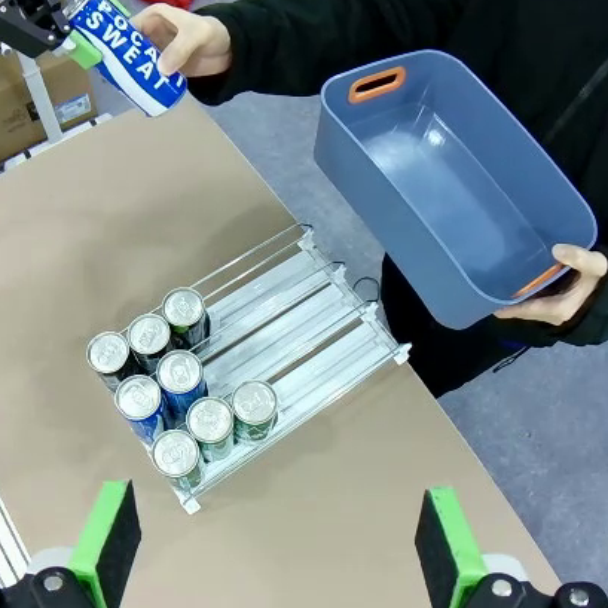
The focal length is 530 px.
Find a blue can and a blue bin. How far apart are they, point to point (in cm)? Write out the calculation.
Blue can: pixel (182, 370), depth ≈ 58.9 cm
Blue bin: pixel (463, 196), depth ≈ 56.4 cm
Gap in the image plane ≈ 37.4 cm
Depth gap = 58.9 - 56.4 = 2.5 cm
Distance = √(gap in the image plane² + depth gap²) = √(37.4² + 2.5²) = 37.5 cm
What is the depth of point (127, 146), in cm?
88.4
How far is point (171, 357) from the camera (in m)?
0.596
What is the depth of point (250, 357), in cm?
74.5
